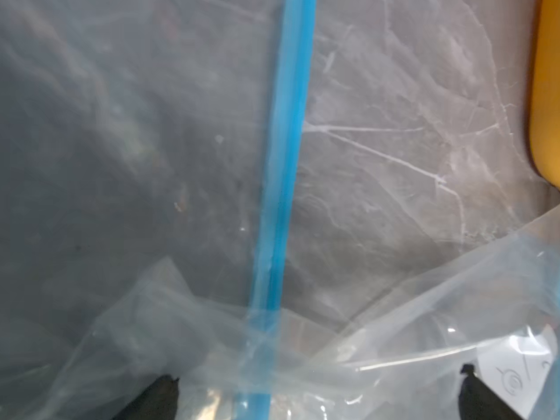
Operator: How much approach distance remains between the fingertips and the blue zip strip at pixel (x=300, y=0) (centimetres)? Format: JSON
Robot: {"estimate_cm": 9.0}
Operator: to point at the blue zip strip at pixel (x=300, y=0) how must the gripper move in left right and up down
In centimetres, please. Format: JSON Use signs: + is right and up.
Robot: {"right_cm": -1.0, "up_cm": 11.0}
